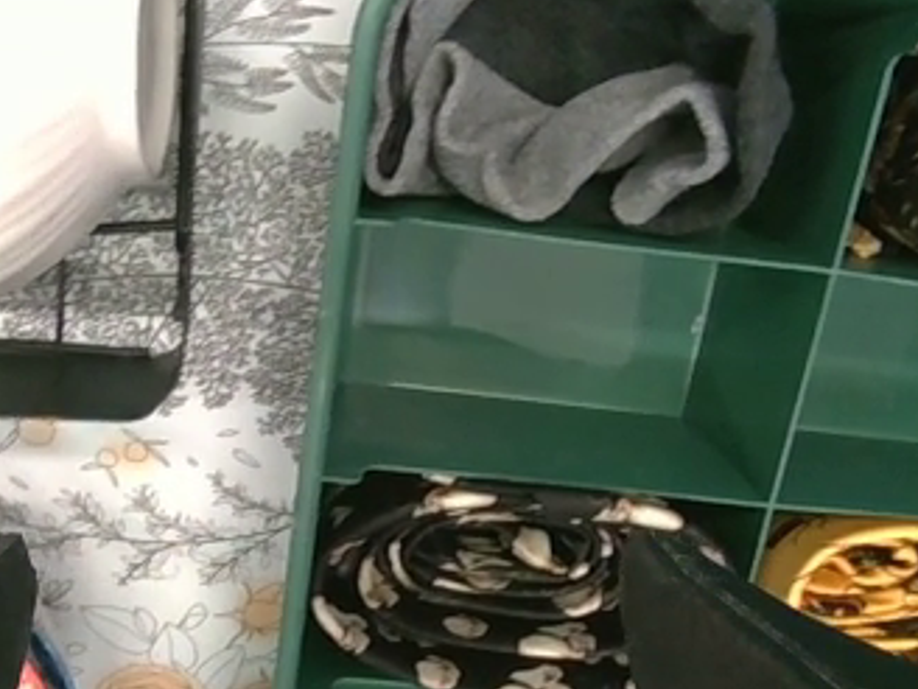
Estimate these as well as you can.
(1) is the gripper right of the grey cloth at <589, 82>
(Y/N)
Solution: N
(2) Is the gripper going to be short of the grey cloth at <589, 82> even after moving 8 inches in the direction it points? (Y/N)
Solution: N
